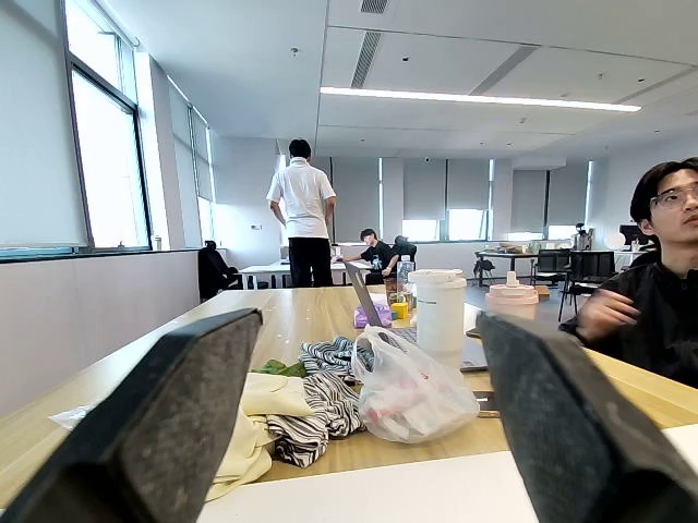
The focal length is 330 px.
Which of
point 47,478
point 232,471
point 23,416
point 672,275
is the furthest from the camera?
point 672,275

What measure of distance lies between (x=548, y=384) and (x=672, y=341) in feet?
3.48

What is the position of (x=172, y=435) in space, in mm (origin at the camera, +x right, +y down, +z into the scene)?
(-34, 27, 60)

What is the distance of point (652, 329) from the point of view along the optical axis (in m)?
0.85

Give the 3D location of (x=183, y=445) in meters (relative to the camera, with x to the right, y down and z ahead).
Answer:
(-0.034, 0.030, 0.063)

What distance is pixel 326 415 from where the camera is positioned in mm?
428

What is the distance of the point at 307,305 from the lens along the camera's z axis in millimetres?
1209

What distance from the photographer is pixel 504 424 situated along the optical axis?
0.263 feet

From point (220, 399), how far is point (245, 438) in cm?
32.4

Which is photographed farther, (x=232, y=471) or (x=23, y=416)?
(x=23, y=416)

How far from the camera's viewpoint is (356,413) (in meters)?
0.45

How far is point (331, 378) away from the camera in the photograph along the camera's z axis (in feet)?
1.66

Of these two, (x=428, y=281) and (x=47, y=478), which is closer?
(x=47, y=478)

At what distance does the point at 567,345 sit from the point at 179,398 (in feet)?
0.24

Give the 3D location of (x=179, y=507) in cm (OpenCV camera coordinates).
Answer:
(-3.4, 4.1, 6.2)

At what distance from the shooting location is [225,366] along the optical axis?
76 millimetres

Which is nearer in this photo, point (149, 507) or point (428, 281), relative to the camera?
point (149, 507)

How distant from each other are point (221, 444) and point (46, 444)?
1.718ft

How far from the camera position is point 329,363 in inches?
25.00

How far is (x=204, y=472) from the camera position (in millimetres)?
69

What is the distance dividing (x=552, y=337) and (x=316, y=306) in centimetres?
113.8

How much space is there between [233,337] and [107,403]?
0.03 meters

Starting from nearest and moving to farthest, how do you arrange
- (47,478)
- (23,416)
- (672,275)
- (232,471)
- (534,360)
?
(47,478), (534,360), (232,471), (23,416), (672,275)
